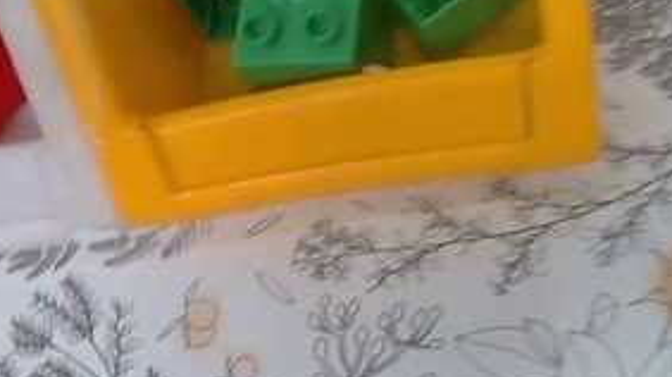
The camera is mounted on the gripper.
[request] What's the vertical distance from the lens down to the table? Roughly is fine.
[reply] about 9 in
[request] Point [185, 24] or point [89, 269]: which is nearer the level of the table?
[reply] point [89, 269]
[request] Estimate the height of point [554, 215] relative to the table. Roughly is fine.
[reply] about 0 in
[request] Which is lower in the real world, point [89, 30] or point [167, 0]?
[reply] point [167, 0]
